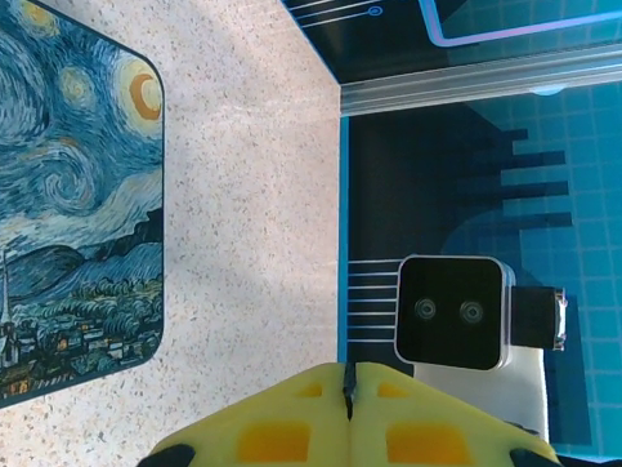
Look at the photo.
Question: Which of these is closer to the viewer: the painted box near (35, 195) or the spot at (388, 116)? Answer in a sentence.
Answer: In the comparison between the painted box near (35, 195) and the spot at (388, 116), the closer to the camera is the painted box near (35, 195).

Question: I'm trying to tell which is farther from the camera, the spot at (67, 325) or the spot at (256, 5). Answer in a sentence.
Answer: Between the spot at (256, 5) and the spot at (67, 325), the one that lies farther from the camera is the spot at (256, 5).

Question: what is distance of the spot at (368, 85) to the camera
Answer in a sentence.
Answer: Looking through the camera, the spot at (368, 85) is about 0.749 m away.

Question: What's the as-the-crow-flies distance from the painted box near (35, 195) to the spot at (388, 116)? Answer in a sentence.
Answer: The vector from the painted box near (35, 195) to the spot at (388, 116) has a length of 0.655 m.

